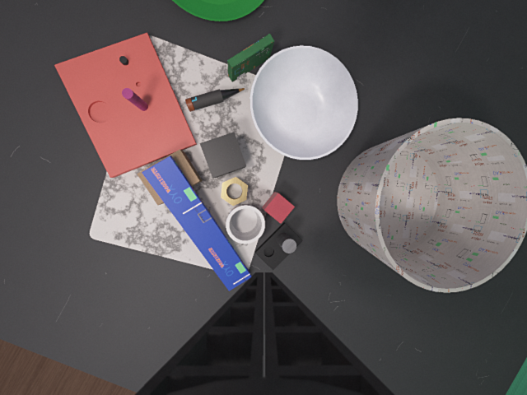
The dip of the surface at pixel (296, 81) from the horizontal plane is 35°.
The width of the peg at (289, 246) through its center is 2.1 centimetres.
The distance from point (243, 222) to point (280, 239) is 6.5 centimetres.
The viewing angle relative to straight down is 8°.
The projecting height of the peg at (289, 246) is 4.2 centimetres.
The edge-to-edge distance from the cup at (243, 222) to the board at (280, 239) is 2.4 centimetres.
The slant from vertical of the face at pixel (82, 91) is 90°.
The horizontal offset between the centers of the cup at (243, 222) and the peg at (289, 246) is 7.1 centimetres.
